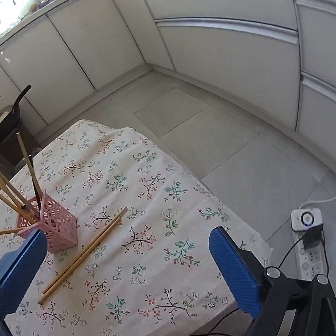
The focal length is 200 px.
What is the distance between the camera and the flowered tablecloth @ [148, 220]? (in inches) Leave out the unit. 13.0
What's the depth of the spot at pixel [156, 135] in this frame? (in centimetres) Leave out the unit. 89.2
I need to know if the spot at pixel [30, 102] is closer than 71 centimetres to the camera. No
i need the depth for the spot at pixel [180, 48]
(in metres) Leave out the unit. 0.842
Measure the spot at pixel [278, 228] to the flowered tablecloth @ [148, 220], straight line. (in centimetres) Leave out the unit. 39.2
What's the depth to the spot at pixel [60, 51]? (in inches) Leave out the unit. 38.0
